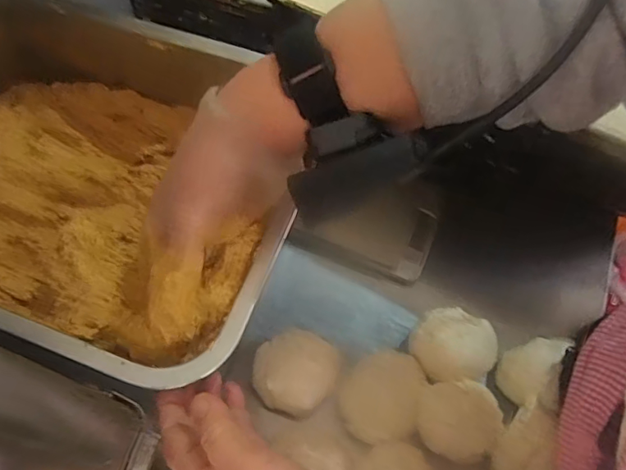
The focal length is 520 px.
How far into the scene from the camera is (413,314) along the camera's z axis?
18.65 inches

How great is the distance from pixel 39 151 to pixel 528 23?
1.275 feet

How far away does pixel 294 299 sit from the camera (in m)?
0.471

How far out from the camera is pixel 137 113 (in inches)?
18.27

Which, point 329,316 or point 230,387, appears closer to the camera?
point 230,387

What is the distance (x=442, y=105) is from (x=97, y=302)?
0.246 metres

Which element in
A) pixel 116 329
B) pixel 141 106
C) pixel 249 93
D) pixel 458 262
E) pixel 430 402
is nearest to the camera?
pixel 249 93

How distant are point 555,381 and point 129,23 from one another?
17.32 inches

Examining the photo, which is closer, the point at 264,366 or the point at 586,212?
the point at 264,366

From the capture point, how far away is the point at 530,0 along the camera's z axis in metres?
0.230

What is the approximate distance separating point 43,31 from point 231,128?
28.2cm

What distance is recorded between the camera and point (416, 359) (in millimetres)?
428

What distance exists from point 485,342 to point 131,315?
10.96 inches

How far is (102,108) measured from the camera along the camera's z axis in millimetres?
464

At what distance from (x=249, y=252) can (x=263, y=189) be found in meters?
0.049

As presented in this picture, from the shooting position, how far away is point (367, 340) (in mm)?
461

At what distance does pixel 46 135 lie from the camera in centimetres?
44.8

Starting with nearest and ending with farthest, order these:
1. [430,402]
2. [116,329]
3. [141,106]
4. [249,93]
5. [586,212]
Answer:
1. [249,93]
2. [116,329]
3. [430,402]
4. [141,106]
5. [586,212]

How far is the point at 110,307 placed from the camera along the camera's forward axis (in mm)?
340

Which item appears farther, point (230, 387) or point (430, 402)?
point (430, 402)

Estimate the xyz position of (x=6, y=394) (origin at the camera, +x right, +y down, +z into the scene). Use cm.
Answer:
(-9.0, 4.6, 13.8)

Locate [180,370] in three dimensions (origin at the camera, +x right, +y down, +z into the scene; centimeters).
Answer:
(-7.8, 7.9, 29.0)

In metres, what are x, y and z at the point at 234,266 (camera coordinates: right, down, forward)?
(-0.051, 0.021, 0.324)
